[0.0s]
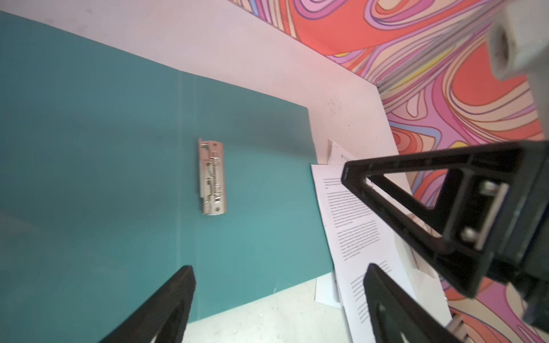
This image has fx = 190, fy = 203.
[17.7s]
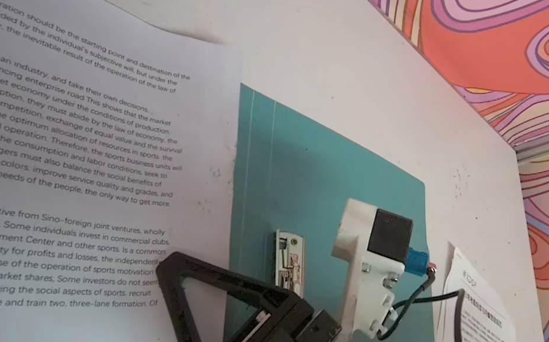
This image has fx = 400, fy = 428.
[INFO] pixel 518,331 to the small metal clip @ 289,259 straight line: 48.5 cm
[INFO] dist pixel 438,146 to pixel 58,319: 47.3 cm
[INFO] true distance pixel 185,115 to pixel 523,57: 58.5 cm
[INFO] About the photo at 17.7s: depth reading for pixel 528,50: 58.9 cm
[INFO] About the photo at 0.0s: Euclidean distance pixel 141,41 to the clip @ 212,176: 20.5 cm
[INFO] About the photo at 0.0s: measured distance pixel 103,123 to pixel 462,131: 82.3 cm
